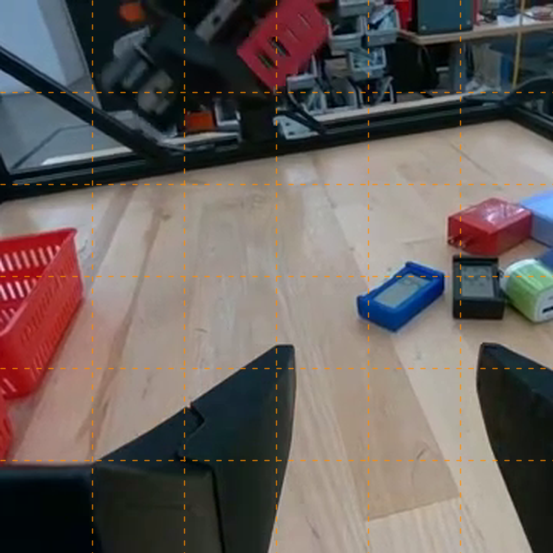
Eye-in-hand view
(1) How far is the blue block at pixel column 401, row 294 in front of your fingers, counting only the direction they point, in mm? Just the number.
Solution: 237
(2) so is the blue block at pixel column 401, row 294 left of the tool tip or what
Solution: No
